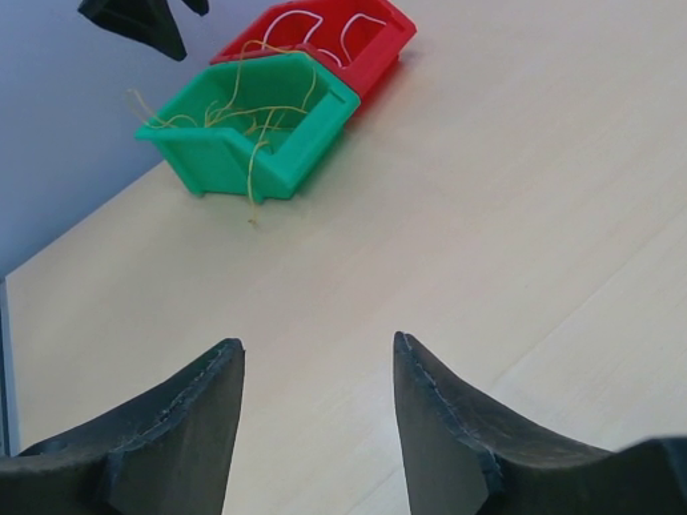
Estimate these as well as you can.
Let me know whether point (99, 361) is farther from the camera than 20 cm.
Options: No | Yes
Yes
Assess if point (533, 310) is at a larger distance from the camera than point (458, 265).
Options: No | Yes
No
I need the actual distance from point (151, 61) to point (533, 310), not the on-screen one.
Options: 112.5 cm | 54.3 cm
54.3 cm
Quick one: point (558, 214) or point (47, 69), which is farther out from the camera?
Options: point (47, 69) | point (558, 214)
point (47, 69)
Could you figure out which of point (241, 419) and point (151, 61) is farther away?
Options: point (241, 419) | point (151, 61)
point (151, 61)
